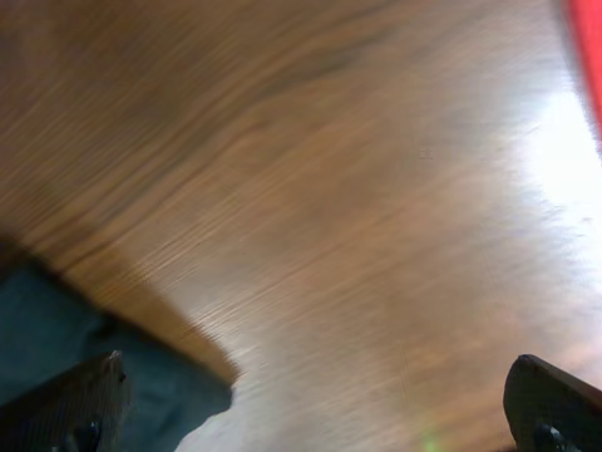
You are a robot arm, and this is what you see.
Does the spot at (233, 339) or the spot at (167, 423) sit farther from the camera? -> the spot at (167, 423)
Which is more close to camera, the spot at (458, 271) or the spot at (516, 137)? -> the spot at (516, 137)
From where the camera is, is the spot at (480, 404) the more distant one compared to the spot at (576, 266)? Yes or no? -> yes
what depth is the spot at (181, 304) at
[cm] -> 24.4 cm
